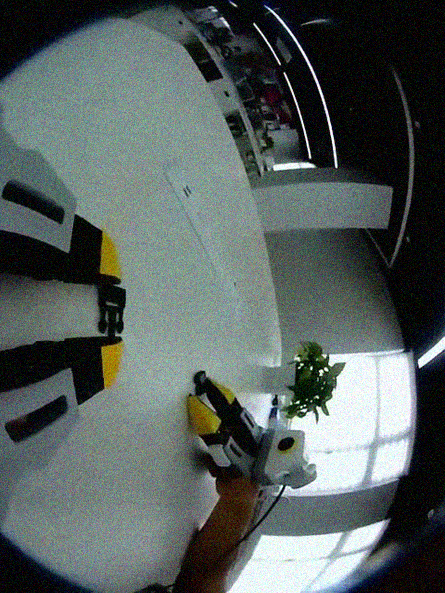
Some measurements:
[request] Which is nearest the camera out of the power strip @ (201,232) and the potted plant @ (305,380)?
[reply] the power strip
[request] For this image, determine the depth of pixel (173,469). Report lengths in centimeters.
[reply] 16.8 centimeters
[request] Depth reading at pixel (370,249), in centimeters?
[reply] 239.4 centimeters
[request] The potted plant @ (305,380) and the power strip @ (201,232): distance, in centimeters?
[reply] 68.8 centimeters
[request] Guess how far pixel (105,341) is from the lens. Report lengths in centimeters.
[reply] 9.0 centimeters
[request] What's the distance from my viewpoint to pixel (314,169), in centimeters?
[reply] 189.3 centimeters
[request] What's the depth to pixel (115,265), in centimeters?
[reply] 9.8 centimeters
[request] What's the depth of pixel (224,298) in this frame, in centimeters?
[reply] 33.5 centimeters
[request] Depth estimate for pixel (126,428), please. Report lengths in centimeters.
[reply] 12.3 centimeters
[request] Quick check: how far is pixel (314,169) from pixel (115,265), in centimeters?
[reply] 294.7 centimeters
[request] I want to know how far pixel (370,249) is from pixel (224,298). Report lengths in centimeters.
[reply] 350.1 centimeters
